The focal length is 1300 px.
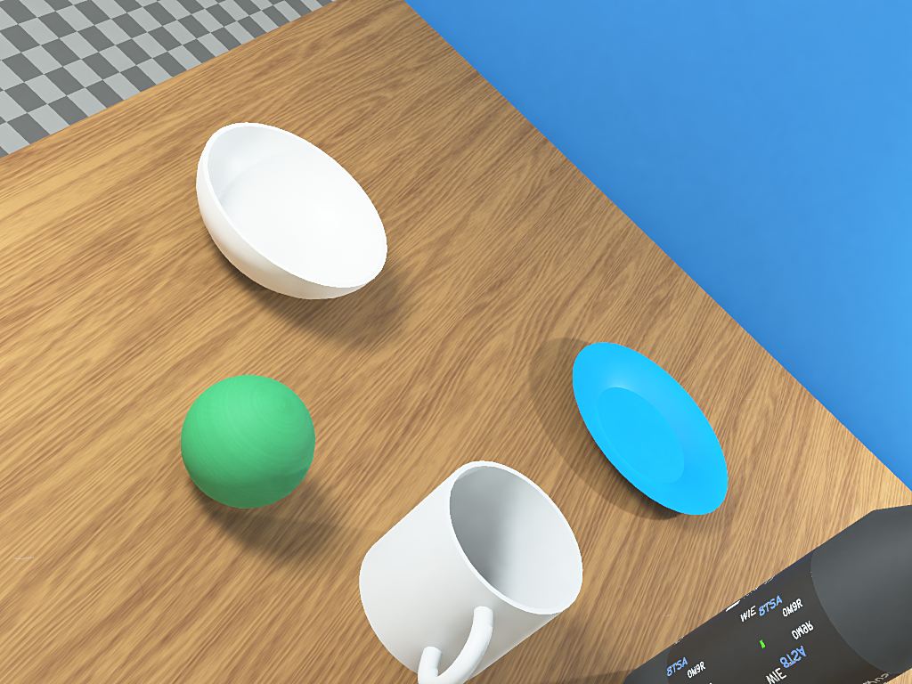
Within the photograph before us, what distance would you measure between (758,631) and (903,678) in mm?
339

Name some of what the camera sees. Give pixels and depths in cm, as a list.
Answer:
- ball [248, 441]: 62.0 cm
- plate [649, 428]: 95.1 cm

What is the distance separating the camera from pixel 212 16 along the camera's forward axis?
2290 mm

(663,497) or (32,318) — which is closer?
(32,318)

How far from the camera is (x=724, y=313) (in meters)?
1.16

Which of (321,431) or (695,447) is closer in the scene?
(321,431)

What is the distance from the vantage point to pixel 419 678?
25.28 inches

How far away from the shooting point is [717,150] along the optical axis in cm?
112.7

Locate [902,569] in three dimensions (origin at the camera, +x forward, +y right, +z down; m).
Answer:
(0.636, 0.218, 0.111)

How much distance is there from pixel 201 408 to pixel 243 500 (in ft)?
0.16

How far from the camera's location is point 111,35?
207.5 centimetres

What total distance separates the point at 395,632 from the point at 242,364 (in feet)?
0.58

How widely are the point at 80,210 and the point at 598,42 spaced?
0.55 m

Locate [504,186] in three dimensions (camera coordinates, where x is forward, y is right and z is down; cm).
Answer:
(104.9, 3.9, -12.5)

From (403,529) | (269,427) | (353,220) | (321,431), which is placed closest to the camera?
(269,427)

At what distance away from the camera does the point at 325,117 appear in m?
0.95

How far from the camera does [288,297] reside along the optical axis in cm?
79.5

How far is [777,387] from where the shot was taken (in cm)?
112.9
